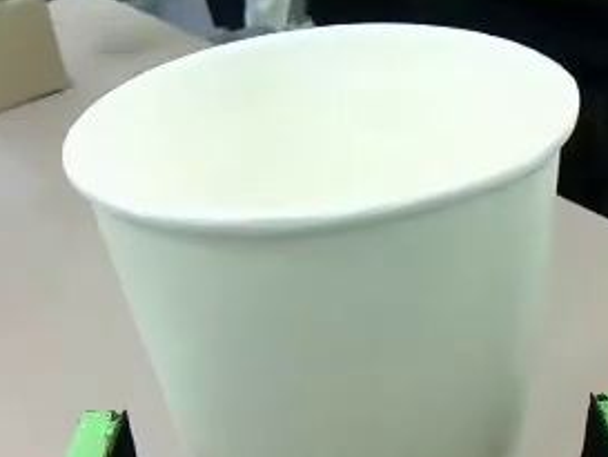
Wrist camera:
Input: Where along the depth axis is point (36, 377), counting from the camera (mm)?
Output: 344 millimetres
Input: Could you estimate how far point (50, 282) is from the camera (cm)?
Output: 41.1 centimetres
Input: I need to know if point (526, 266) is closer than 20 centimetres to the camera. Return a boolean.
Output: true
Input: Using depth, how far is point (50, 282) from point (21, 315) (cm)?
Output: 2.9 centimetres
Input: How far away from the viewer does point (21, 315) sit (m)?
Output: 0.388 metres
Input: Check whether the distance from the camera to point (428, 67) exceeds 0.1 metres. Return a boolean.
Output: true
